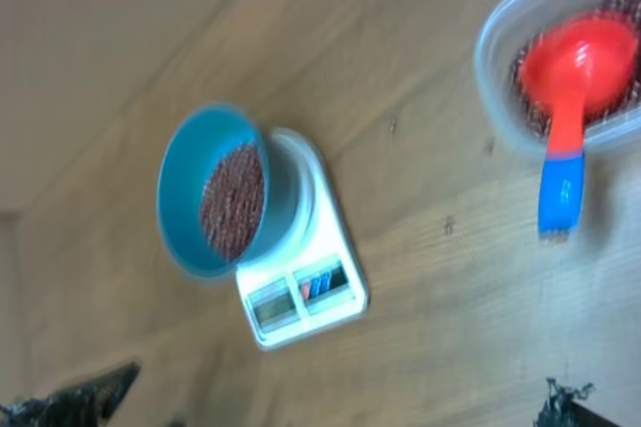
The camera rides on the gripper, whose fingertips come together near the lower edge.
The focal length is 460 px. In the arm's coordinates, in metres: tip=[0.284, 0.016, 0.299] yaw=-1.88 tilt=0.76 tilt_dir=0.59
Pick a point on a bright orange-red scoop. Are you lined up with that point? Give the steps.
Bright orange-red scoop: pixel (577, 69)
Spot straight below the gripper: (566, 302)
Error right in the image ≈ 0.015 m
Error up in the image ≈ 0.157 m
Image right, in the arm's axes = (cos(yaw), sin(yaw)) = (cos(-1.88), sin(-1.88)) = (-0.304, -0.953)
Image up, in the arm's axes = (-sin(yaw), cos(yaw)) = (0.953, -0.304)
Move = error right × image right + error up × image up = 0.015 × (-0.304, -0.953) + 0.157 × (0.953, -0.304) = (0.145, -0.062) m
Target = tip + move = (0.284, 0.016) + (0.145, -0.062) = (0.429, -0.046) m
Length of the move = √(0.145² + (-0.062)²) = 0.158 m
Lined up (within 0.02 m)? 0.158 ≥ 0.02, so no
